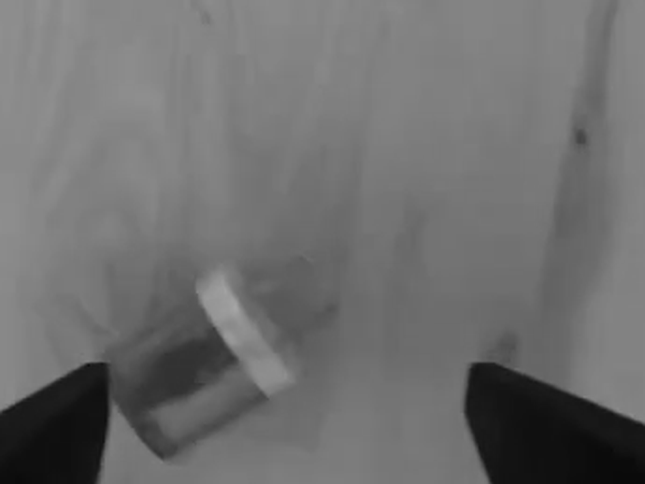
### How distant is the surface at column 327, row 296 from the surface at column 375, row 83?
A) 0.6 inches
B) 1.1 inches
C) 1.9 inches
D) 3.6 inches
C

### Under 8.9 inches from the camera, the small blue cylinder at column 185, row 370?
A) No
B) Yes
B

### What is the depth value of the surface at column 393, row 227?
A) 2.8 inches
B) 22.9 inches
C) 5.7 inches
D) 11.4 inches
C

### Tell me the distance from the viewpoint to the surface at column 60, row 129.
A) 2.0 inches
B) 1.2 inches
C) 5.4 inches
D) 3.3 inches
C

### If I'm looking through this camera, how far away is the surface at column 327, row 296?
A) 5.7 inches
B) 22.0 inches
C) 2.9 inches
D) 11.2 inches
A

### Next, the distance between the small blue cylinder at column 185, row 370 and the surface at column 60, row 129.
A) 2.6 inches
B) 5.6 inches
A

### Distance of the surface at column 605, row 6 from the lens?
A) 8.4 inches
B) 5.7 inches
B

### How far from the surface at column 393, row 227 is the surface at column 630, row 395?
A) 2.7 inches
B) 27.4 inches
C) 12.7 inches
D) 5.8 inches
A

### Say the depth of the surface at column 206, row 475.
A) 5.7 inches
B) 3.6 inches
A

